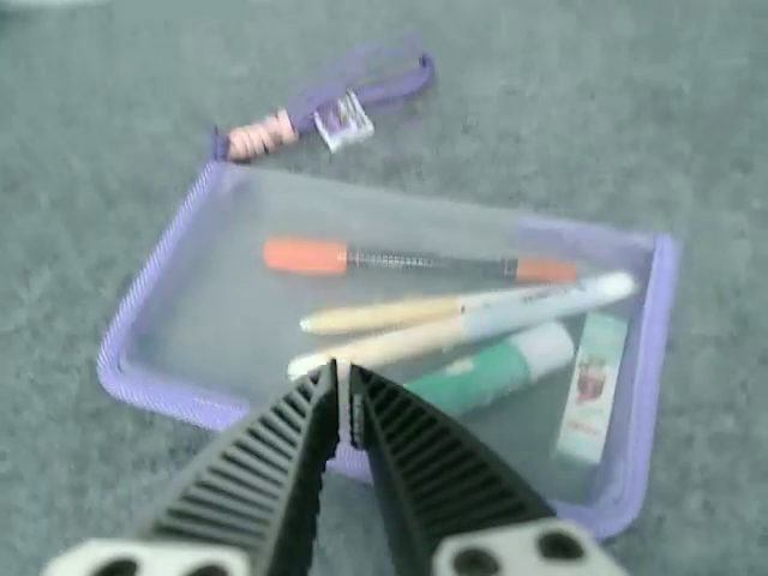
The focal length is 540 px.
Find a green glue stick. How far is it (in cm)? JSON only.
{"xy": [510, 365], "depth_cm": 20.9}
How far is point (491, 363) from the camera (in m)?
0.209
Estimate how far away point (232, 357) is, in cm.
23.7
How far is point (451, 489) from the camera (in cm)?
8.9
